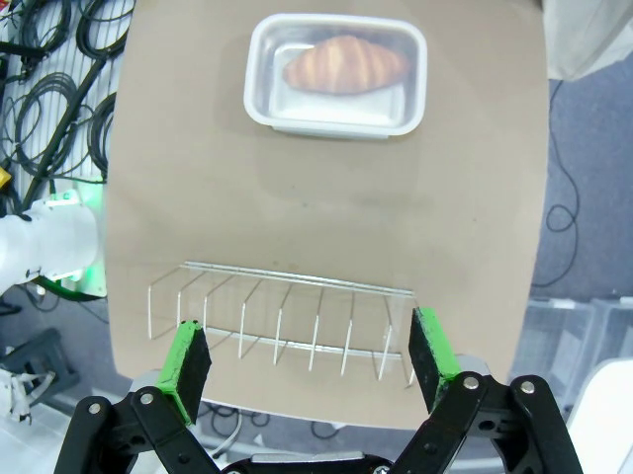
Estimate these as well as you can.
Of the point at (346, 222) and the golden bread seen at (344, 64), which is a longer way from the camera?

point at (346, 222)

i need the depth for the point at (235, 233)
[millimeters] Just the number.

444

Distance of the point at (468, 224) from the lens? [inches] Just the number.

16

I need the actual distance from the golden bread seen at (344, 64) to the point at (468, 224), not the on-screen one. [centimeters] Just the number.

24

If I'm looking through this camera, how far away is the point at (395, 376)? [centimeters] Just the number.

45

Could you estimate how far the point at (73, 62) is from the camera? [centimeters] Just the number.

57

